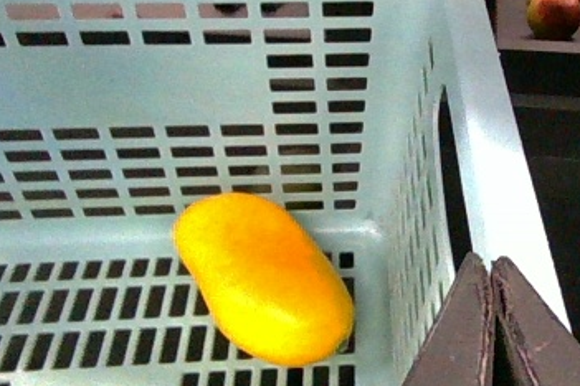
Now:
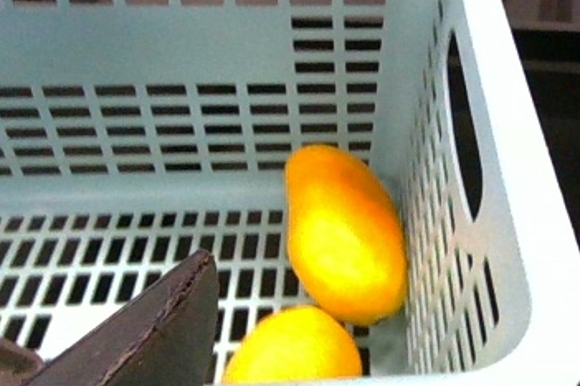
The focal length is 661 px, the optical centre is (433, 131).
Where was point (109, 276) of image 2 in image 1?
[74, 335]
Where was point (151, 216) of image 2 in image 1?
[120, 264]
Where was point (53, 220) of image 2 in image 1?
[14, 270]
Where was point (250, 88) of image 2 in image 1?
[224, 129]
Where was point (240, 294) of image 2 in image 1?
[216, 354]
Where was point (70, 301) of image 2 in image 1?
[29, 365]
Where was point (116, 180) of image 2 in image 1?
[82, 224]
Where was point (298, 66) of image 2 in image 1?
[276, 107]
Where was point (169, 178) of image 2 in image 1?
[140, 222]
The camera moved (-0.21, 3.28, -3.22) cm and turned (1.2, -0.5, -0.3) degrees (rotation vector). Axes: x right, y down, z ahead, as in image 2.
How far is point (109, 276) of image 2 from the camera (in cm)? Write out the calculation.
Same point in image 1: (74, 335)
Lens distortion: small
Corrected for the turn = (74, 335) rotated by (-1.2, 0.5, 0.3) degrees = (78, 347)
Parallax in y = 347 - 276 = 71 px
Pixels from centre = 347 - 131 = 216 px
Depth = (focal length * move down - pixels from centre * move ahead) / parallax = (661 * 3.28 - 216 * (-3.22)) / 71 = (2168.08 - (-695.52)) / 71 = 2863.6 / 71 = 40.3 cm
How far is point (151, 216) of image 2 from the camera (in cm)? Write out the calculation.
Same point in image 1: (120, 264)
Lens distortion: small
Corrected for the turn = (120, 264) rotated by (-1.2, 0.5, 0.3) degrees = (125, 276)
Parallax in y = 276 - 216 = 60 px
Pixels from centre = 276 - 131 = 145 px
Depth = (focal length * move down - pixels from centre * move ahead) / parallax = (661 * 3.28 - 145 * (-3.22)) / 60 = (2168.08 - (-466.9)) / 60 = 2634.98 / 60 = 43.9 cm
